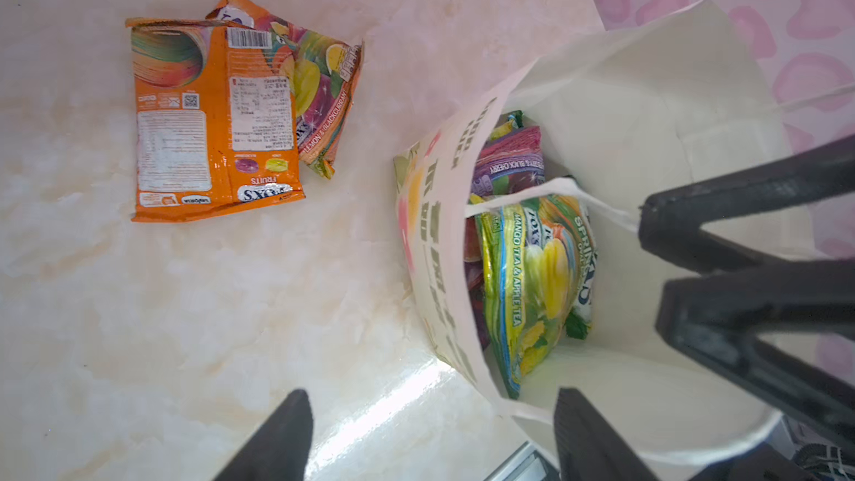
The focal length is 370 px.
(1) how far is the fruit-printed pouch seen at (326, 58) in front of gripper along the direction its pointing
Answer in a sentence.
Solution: In the pointing direction, the distance still to close between the jaws and the fruit-printed pouch seen at (326, 58) is 303 mm.
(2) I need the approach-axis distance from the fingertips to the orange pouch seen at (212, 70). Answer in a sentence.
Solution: Ignoring sideways offset, the orange pouch seen at (212, 70) is ahead of the fingertips along the tool axis by 259 mm.
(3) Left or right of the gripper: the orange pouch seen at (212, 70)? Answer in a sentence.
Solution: Horizontally, the orange pouch seen at (212, 70) is offset from the gripper to the left.
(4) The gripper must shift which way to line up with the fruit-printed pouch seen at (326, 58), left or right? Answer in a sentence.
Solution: To bring the tool in line with the fruit-printed pouch seen at (326, 58), nudge it left.
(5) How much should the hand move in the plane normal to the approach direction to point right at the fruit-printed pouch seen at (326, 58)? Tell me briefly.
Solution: It's 94 mm left and 41 mm up.
